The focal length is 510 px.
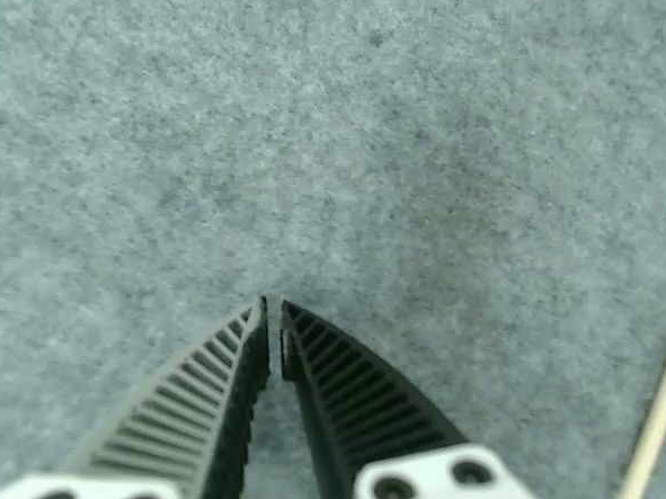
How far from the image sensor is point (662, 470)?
16.7 cm

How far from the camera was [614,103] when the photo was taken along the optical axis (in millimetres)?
172

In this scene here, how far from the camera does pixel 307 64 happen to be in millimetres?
145

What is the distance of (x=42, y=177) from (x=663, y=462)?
0.670ft

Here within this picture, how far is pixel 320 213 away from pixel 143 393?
0.230ft

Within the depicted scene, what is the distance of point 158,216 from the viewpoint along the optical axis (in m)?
0.132

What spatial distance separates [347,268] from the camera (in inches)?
5.66

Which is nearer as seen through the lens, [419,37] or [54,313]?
[54,313]

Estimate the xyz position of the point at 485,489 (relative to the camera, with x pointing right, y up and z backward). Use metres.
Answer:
(0.021, -0.034, -0.072)

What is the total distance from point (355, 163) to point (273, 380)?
65mm

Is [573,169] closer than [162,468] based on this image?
No

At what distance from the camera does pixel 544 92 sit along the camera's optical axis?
0.165m

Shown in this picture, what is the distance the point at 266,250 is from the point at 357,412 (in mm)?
60

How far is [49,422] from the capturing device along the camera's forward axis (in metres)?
0.121

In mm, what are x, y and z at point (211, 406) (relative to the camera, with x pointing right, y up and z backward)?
(-22, -28, -91)

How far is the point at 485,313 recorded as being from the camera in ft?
0.506

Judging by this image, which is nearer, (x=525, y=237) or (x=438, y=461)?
(x=438, y=461)
